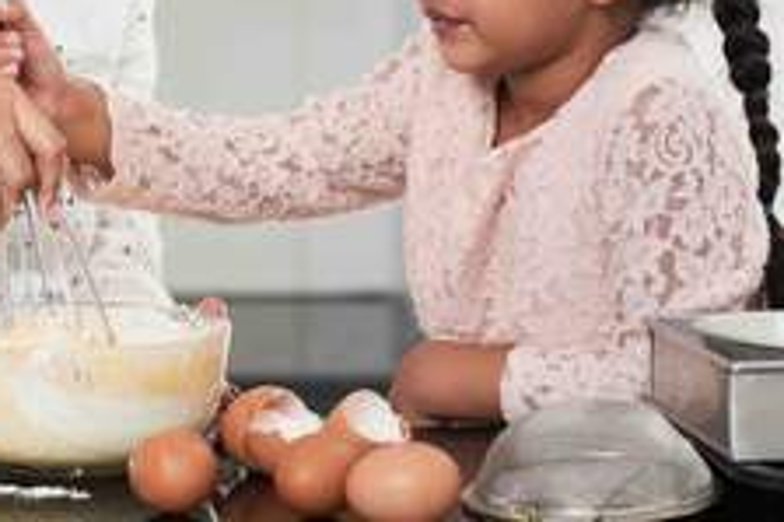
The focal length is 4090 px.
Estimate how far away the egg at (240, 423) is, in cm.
232.2
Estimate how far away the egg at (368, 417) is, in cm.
225.7
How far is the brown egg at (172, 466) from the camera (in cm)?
219.3
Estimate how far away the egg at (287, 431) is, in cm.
228.0
